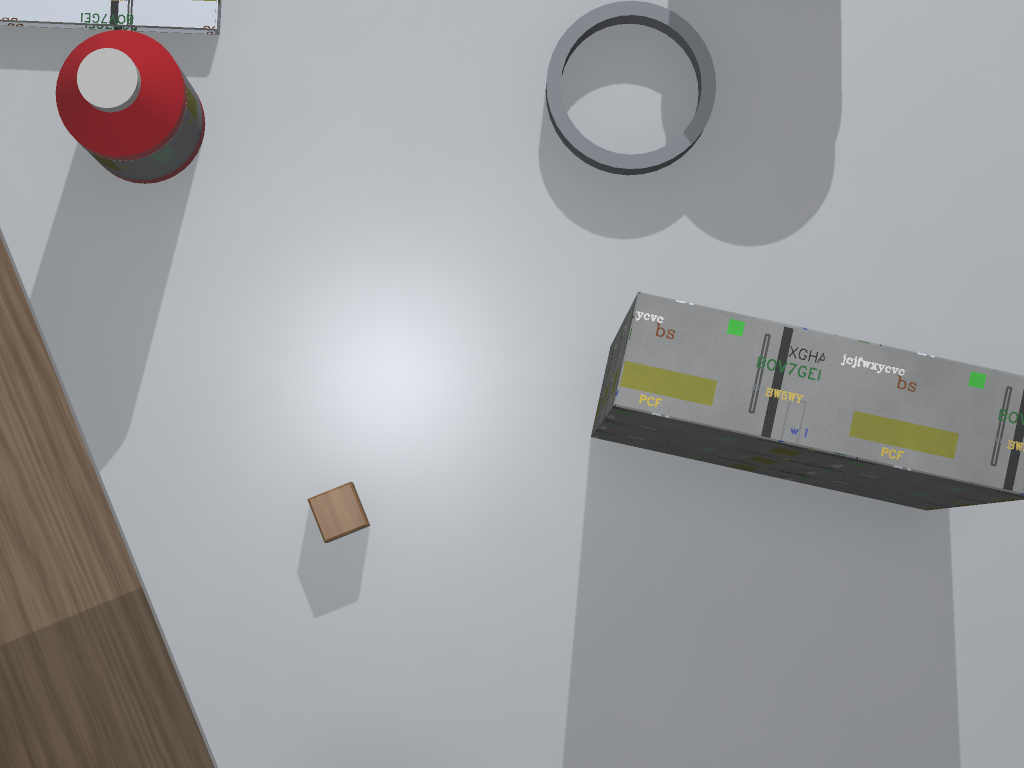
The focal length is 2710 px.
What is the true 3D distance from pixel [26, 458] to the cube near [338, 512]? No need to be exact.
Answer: Just about 1.0 m.
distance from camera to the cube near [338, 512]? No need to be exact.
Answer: Roughly 1.4 m from the viewpoint.
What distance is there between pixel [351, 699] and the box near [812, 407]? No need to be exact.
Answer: It's about 0.4 m.
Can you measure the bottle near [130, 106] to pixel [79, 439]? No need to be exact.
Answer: 1.1 m
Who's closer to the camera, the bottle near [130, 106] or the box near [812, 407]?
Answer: The box sits closer.
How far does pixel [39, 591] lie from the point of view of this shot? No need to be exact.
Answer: Depth: 2.4 m.
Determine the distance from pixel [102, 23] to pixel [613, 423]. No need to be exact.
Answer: Estimated: 0.4 m.
